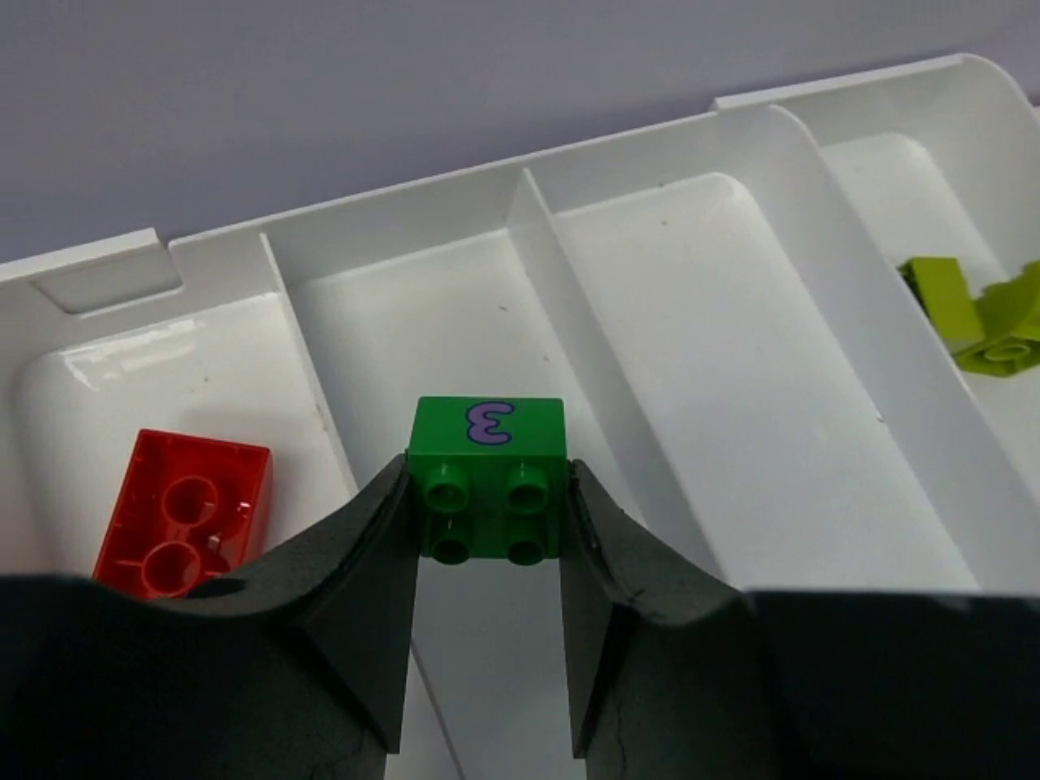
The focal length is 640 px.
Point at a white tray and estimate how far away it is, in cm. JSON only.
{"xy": [537, 195], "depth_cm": 19.5}
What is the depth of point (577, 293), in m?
0.193
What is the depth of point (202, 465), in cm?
16.1
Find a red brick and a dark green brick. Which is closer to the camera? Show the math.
Red brick: pixel (182, 512), depth ≈ 15.7 cm
Dark green brick: pixel (488, 478), depth ≈ 13.0 cm
Comparison: 13.0 < 15.7
Closer: dark green brick
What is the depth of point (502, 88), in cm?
17.9
